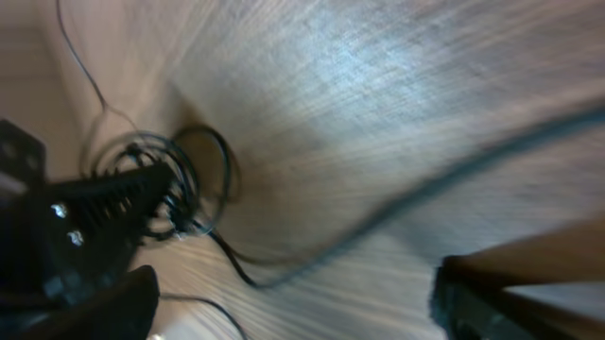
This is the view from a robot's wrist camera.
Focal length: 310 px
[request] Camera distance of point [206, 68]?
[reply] Roughly 6.5in from the viewpoint.
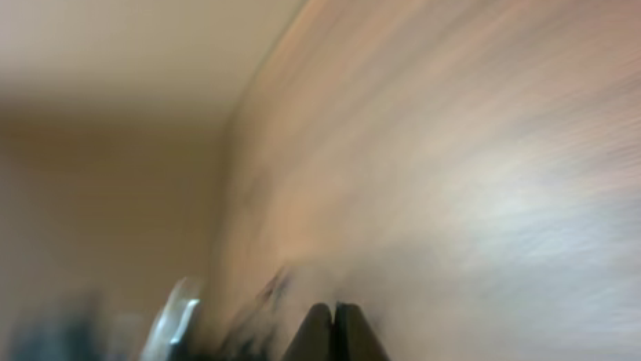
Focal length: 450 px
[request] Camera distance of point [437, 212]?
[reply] Roughly 14.2in from the viewpoint.
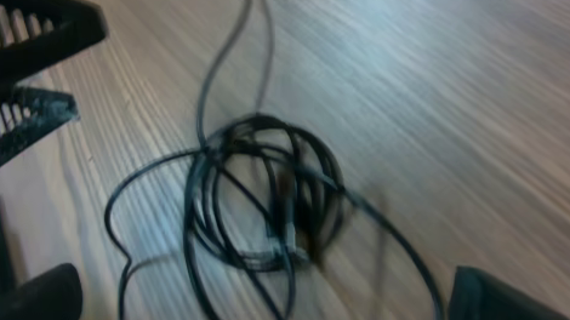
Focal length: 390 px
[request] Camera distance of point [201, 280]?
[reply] Roughly 9.7in from the viewpoint.
